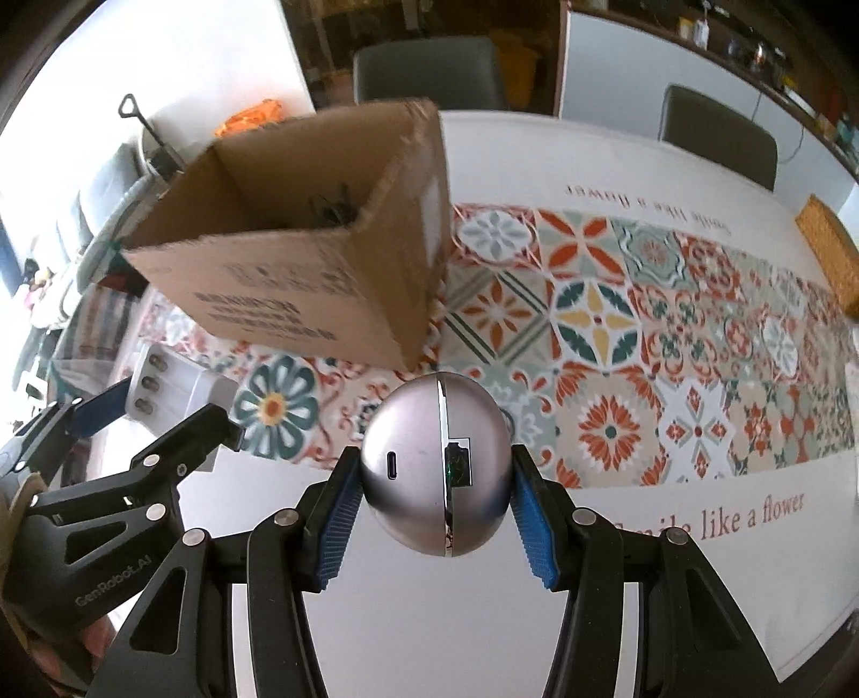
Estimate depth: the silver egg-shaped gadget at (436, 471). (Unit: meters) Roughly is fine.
0.10 meters
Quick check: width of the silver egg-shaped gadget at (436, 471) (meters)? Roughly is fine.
0.05 meters
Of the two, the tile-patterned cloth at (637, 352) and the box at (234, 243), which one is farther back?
the tile-patterned cloth
